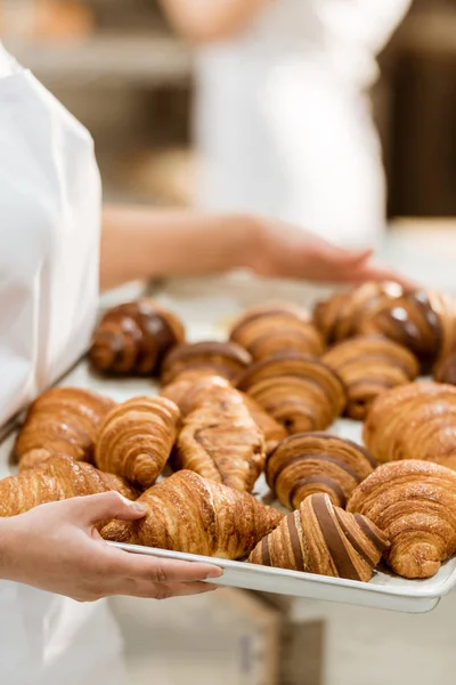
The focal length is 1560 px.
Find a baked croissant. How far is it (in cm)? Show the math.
Location: (197, 518)
Edges: (113, 521), (279, 518)
Size in pixels = √((279 - 113)² + (521 - 518)²) = 166 px
True size ≈ 13.0 cm
Depth = focal length · true size / size in pixels = 1560 · 13.0 / 166 = 122.2 cm
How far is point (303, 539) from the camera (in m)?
1.190
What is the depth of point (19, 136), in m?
1.392
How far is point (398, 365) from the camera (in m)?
1.582
